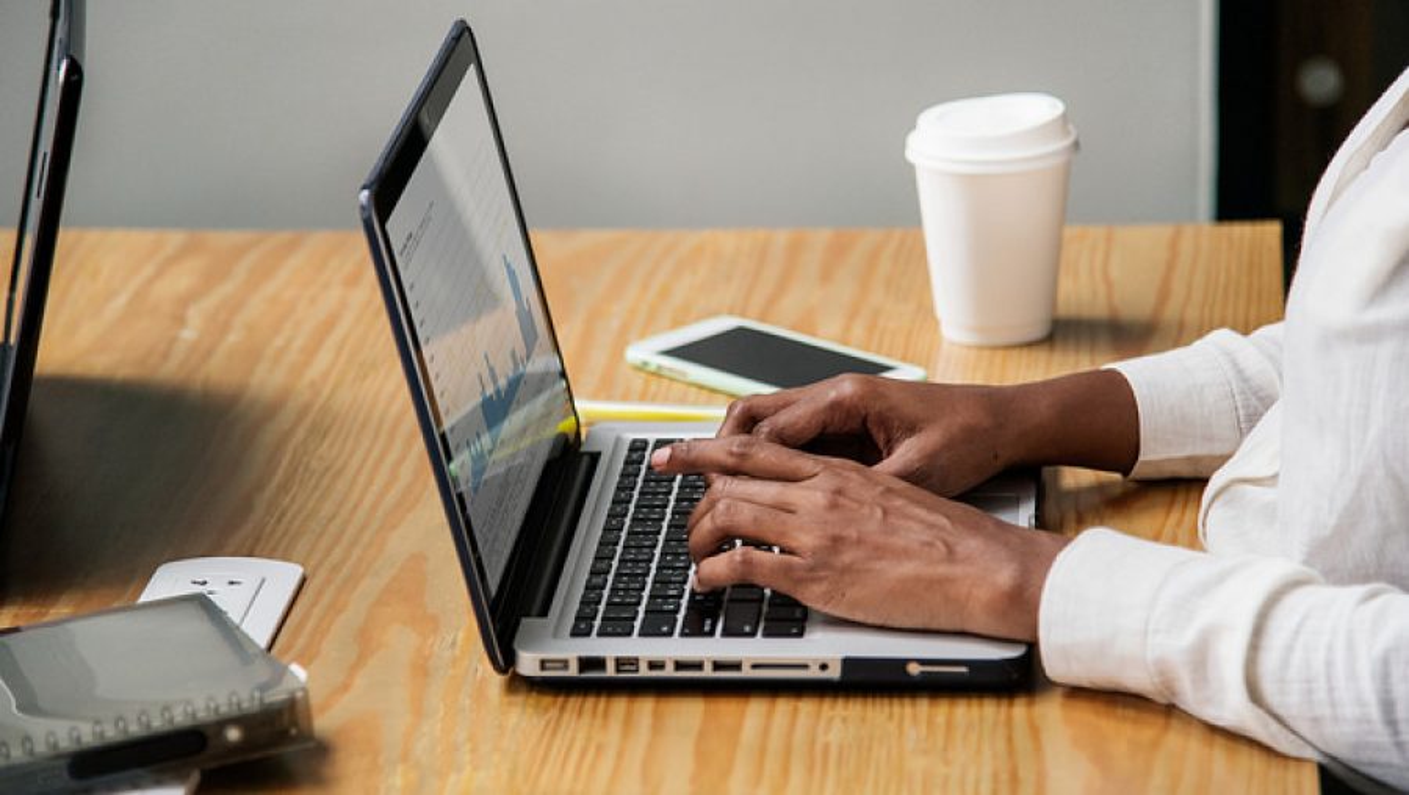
est. length of the smartphone (feet): 0.5
est. length of the white paper coffee cup (feet): 0.4
far object the smartphone vs the laptop keyboard: smartphone
Distance (the laptop keyboard located at (666, 570), the white paper coffee cup located at (993, 213)) (feet): 1.1
distance from camera to the white paper coffee cup (feet): 4.7
